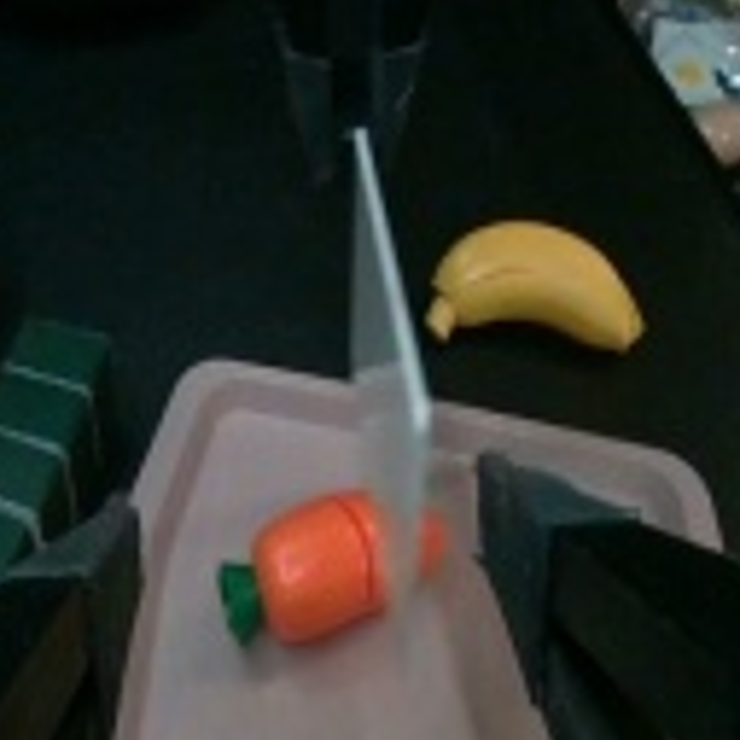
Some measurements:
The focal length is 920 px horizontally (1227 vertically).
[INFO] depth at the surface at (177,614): 33.9 centimetres.
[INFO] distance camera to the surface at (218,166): 49.9 centimetres.
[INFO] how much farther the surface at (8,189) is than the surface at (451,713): 14.4 centimetres.
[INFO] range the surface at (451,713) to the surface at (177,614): 10.4 centimetres.
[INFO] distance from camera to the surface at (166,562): 34.8 centimetres.
